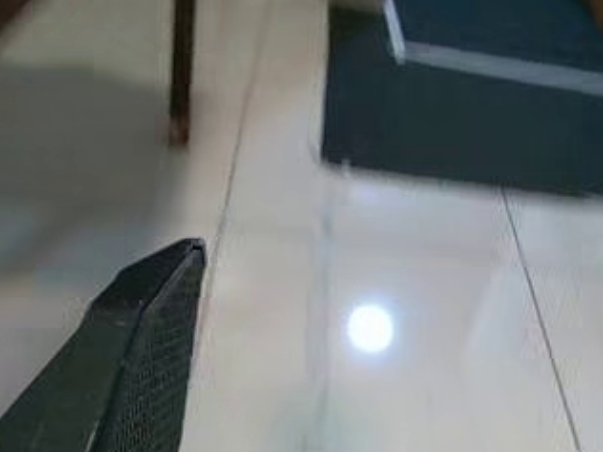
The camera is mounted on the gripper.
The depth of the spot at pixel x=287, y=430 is 1007 mm.
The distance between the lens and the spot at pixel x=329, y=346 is 1121 mm.
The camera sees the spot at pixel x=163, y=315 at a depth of 93 mm.
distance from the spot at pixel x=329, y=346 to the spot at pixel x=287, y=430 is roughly 155 mm
